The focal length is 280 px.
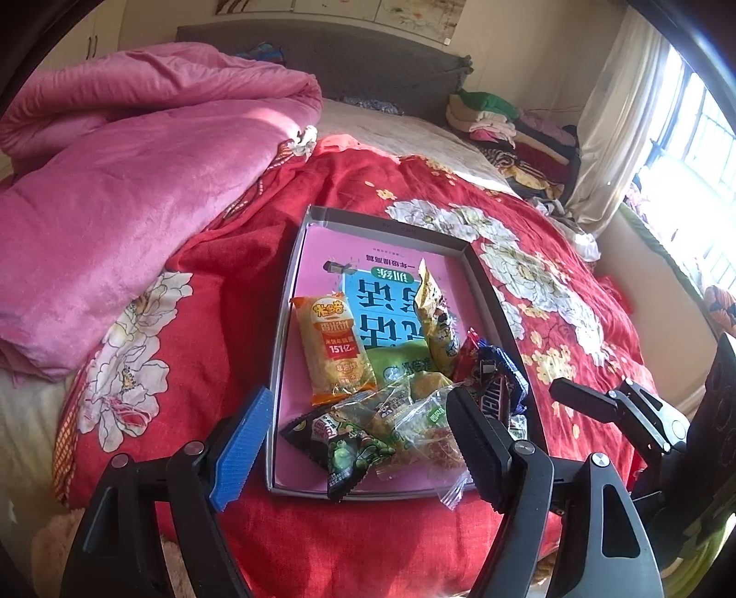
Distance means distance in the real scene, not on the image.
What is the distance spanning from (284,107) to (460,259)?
60.6 centimetres

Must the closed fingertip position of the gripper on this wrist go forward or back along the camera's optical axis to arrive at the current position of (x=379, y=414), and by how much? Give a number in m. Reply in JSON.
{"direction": "forward", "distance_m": 0.042}

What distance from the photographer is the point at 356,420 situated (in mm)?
175

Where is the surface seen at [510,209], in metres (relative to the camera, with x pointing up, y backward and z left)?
(0.282, -0.645, -0.395)

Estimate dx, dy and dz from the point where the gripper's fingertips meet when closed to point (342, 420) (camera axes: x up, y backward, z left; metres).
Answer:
(-0.033, -0.043, 0.012)

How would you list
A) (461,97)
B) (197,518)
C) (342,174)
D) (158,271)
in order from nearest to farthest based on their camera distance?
1. (197,518)
2. (158,271)
3. (342,174)
4. (461,97)

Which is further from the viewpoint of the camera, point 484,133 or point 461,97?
point 461,97

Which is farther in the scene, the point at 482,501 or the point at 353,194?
the point at 353,194

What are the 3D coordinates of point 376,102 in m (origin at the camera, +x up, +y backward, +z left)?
(1.344, -1.429, -0.093)

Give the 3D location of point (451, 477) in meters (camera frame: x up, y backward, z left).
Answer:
(-0.106, -0.157, -0.058)

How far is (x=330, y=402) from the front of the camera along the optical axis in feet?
0.626

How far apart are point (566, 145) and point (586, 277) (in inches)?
63.87

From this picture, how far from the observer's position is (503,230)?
1.672ft

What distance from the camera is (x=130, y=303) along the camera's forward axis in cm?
21.3

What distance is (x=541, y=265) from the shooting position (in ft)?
1.445

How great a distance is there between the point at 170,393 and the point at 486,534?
0.275 m

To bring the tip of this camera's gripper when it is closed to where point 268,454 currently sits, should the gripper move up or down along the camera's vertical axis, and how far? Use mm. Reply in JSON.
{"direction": "down", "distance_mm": 49}

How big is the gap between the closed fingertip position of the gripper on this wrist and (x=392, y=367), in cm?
9.5

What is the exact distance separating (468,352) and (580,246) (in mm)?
1448

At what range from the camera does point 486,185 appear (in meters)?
0.777

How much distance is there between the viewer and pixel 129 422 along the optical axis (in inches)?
5.80

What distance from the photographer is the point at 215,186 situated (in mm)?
291

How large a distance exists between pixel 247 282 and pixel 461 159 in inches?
40.08

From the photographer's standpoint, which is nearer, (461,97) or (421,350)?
(421,350)

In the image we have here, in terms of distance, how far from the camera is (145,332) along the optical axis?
0.206 metres

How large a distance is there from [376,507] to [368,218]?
12.16 inches

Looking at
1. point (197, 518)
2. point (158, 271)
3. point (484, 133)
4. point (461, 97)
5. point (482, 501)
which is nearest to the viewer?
point (197, 518)
